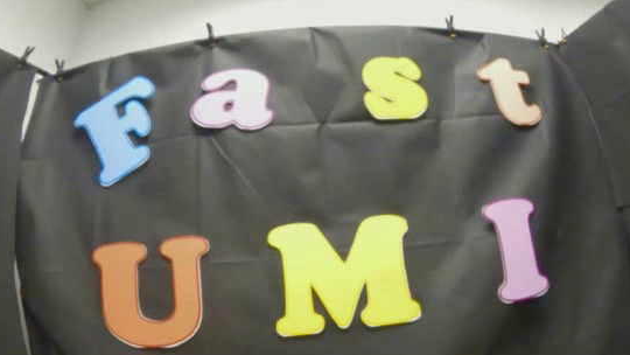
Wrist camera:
1. Does the spot at <333, 152> or the spot at <312, 40> sit farther from the camera?
the spot at <312, 40>
2. depth from camera for the spot at <211, 103>
43.0 inches
3. What is the depth value of the spot at <163, 159>?
39.9 inches
4. In terms of depth, which comes first from the camera: the spot at <272, 242> or the spot at <478, 137>?
the spot at <272, 242>
